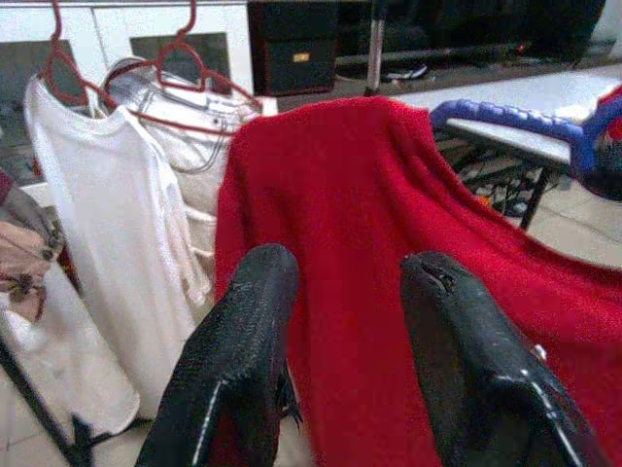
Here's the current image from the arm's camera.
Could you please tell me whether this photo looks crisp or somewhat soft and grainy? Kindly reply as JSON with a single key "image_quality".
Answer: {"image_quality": "somewhat soft and grainy"}
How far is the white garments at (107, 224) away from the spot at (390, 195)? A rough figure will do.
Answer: 19 inches
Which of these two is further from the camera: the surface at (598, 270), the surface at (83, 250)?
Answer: the surface at (83, 250)
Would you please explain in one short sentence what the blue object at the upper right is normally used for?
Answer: It is normally used for hanging up clothes.
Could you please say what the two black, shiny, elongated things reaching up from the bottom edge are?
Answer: The gripper's fingers
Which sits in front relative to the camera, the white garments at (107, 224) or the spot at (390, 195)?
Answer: the spot at (390, 195)
